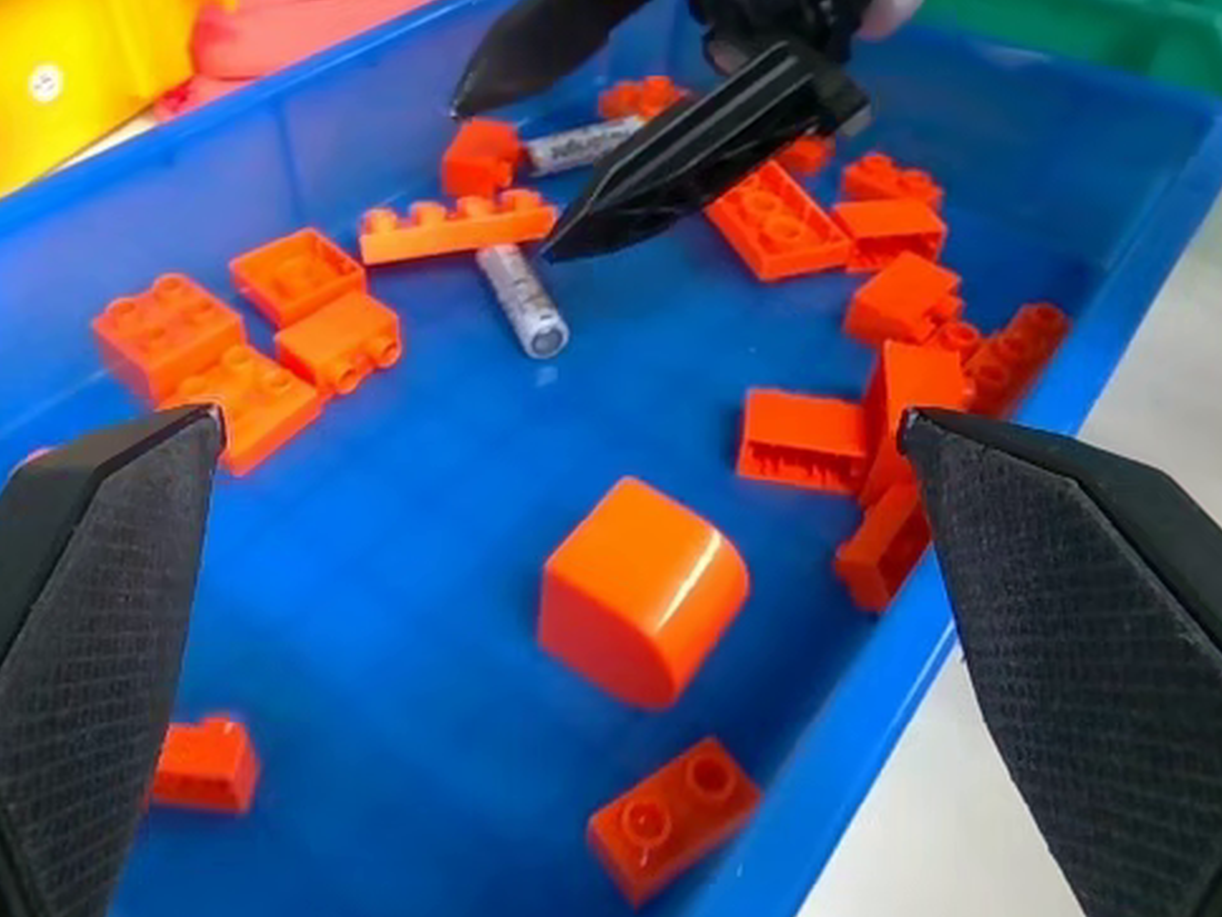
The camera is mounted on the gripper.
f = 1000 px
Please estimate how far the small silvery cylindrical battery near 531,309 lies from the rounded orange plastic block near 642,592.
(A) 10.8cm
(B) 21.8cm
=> (A) 10.8cm
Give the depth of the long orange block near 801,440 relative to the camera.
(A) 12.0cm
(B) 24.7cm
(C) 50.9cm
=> (B) 24.7cm
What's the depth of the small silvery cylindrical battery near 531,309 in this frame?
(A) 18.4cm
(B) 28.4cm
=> (B) 28.4cm
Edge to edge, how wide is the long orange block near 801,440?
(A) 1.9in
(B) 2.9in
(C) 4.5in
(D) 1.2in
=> (D) 1.2in
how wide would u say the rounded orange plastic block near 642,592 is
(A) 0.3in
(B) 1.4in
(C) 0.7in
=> (B) 1.4in
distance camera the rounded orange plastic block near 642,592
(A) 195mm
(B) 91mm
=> (A) 195mm
